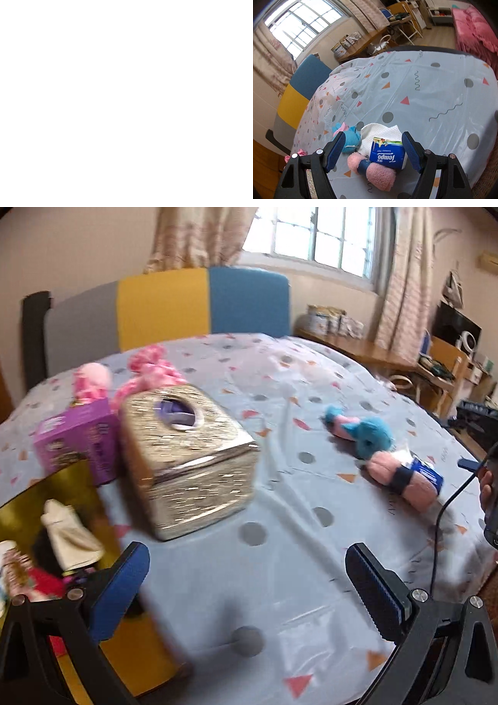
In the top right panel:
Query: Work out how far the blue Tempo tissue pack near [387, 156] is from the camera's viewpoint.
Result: 6 inches
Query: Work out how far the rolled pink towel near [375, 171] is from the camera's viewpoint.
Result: 6 inches
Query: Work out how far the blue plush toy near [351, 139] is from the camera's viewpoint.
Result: 8 inches
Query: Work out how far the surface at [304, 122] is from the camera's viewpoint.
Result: 25 inches
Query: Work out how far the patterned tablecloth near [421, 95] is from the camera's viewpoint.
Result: 8 inches
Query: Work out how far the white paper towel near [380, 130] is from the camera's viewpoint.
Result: 9 inches
